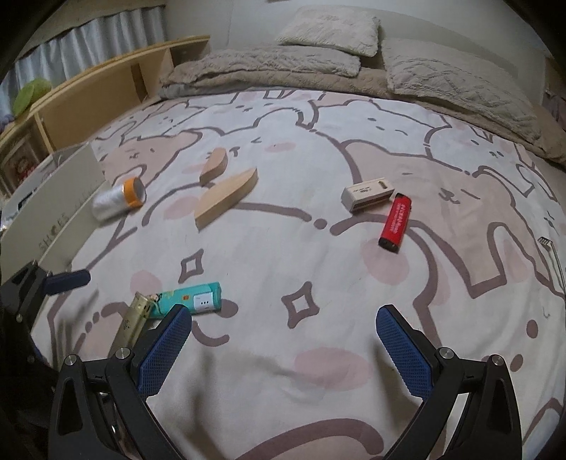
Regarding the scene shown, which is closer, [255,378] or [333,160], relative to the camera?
[255,378]

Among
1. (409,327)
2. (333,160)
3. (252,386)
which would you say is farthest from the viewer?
(333,160)

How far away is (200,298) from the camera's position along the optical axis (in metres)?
0.147

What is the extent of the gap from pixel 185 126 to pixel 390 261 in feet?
1.785

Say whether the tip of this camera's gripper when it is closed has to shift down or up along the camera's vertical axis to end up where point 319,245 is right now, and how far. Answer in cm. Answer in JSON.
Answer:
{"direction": "up", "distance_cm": 3.5}

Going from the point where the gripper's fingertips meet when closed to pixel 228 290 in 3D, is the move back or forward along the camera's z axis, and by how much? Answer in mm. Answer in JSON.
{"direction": "forward", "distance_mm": 30}

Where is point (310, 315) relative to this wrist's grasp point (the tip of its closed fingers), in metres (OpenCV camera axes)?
(0.016, 0.012, 0.012)

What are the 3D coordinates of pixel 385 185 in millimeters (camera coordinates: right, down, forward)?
(103, -59, 203)

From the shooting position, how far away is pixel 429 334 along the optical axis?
0.390ft

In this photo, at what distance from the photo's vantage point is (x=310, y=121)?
1.201ft

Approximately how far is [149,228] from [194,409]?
19.6 cm

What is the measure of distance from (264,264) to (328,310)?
0.062 metres

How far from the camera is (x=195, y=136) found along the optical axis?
0.398 m

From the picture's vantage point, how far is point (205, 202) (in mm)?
211

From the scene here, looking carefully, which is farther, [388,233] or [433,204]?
[433,204]

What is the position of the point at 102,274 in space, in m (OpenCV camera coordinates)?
(-0.203, 0.035, 0.177)

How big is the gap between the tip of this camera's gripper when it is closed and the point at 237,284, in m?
0.050

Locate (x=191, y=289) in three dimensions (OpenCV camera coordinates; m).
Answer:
(-0.071, 0.035, 0.152)

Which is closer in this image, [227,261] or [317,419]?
[317,419]

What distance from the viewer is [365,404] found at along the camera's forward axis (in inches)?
3.82

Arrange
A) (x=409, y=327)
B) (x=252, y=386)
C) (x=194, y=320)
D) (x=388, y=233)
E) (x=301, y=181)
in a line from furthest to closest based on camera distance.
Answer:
(x=301, y=181), (x=388, y=233), (x=194, y=320), (x=252, y=386), (x=409, y=327)

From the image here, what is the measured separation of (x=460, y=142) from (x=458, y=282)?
37.7 cm

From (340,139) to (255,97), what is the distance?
38.9cm

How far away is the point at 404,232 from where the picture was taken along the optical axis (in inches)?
7.23

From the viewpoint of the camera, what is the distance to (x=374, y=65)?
0.576 meters

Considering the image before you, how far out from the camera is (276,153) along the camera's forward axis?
29.4 cm

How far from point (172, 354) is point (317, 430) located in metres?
0.090
